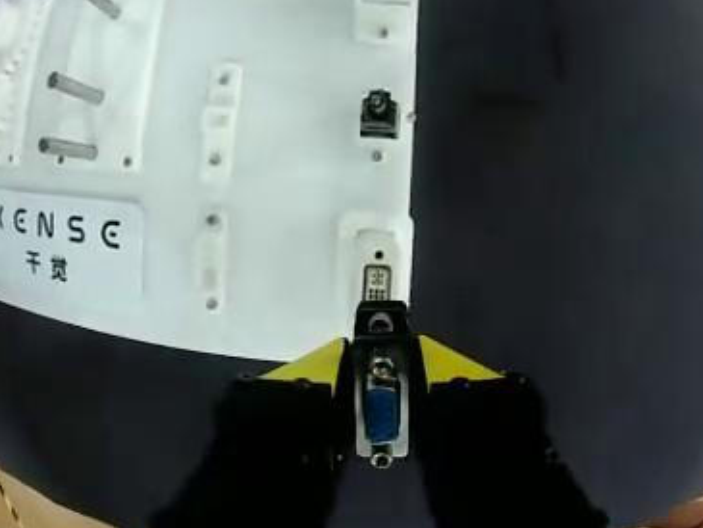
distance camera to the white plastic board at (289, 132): 187 millimeters.
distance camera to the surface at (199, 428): 221 millimeters.
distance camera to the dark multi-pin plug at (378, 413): 98 millimeters.
